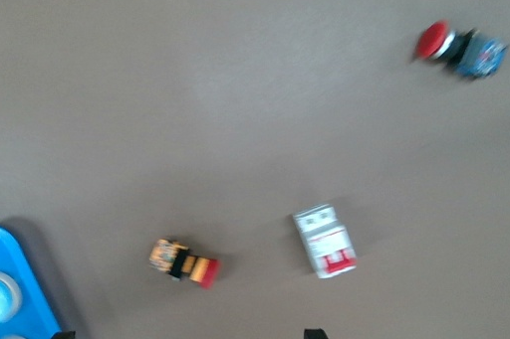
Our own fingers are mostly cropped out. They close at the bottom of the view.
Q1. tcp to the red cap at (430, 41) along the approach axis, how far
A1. 0.263 meters

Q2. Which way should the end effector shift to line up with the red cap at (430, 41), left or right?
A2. right

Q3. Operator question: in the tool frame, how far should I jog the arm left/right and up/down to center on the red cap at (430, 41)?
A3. right by 0.241 meters, up by 0.196 meters

